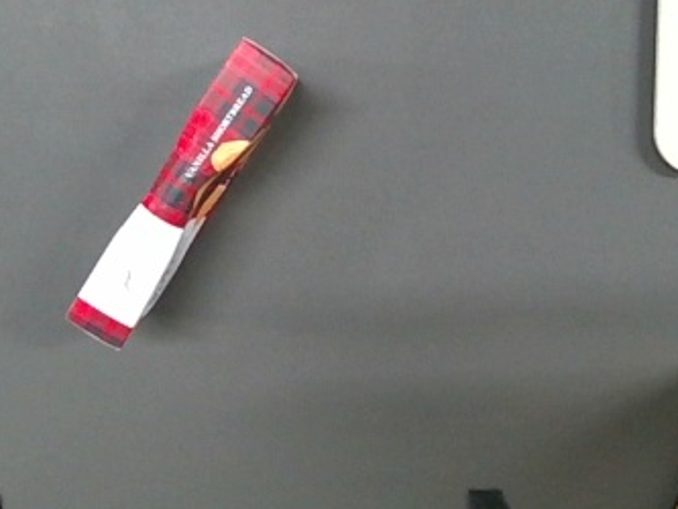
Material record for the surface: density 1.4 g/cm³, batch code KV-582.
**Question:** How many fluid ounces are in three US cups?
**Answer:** Three US cups hold 24 US fluid ounces.

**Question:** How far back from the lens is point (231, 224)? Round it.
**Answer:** Approx. 0.59 m.

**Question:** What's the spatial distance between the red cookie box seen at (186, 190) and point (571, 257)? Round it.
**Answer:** Approx. 0.30 m.

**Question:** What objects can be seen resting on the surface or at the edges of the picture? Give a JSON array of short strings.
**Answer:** ["red plaid vanilla shortbread box", "white object with a rounded corner", "small black object at the bottom edge"]

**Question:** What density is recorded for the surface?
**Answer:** The recorded density of the surface is 1.4 g/cm³.

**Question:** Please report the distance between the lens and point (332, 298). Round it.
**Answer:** Approx. 0.60 m.

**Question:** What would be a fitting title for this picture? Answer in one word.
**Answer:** Shortbread

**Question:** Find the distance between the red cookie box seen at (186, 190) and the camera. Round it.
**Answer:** Approx. 0.49 m.

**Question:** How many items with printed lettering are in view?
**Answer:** There is one item with printed lettering.

